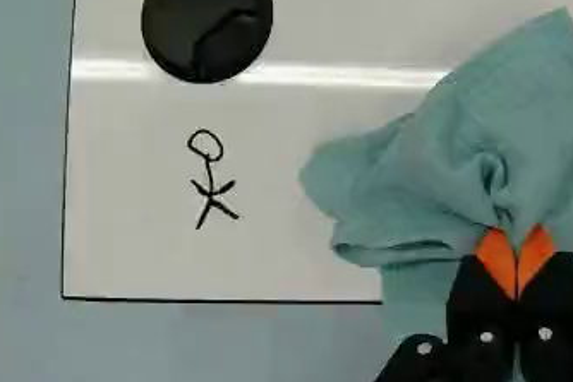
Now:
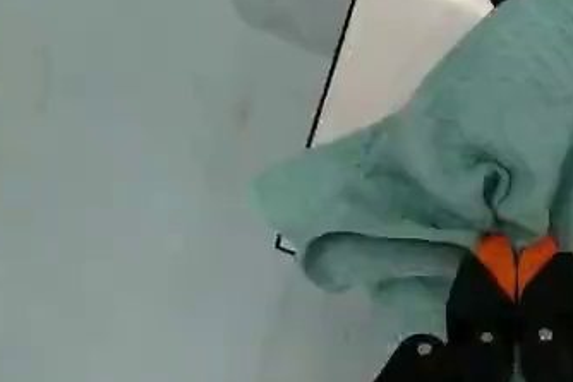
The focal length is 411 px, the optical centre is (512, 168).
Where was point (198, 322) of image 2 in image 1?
out of view
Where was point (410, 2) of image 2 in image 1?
[106, 85]
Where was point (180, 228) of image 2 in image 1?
[164, 373]
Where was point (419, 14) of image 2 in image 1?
[113, 91]
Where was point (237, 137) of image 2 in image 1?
hidden
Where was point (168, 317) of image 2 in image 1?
out of view
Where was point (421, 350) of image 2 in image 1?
on the gripper
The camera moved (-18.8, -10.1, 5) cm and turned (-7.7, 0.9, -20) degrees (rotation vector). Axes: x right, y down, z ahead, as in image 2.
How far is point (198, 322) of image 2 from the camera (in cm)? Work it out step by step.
Match in image 1: out of view, so can't triangulate
Depth by eye ≈ 102.7 cm
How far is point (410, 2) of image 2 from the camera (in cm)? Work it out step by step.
Match in image 1: (106, 85)
Lens distortion: too large to triangulate
Depth by eye ≈ 20.4 cm
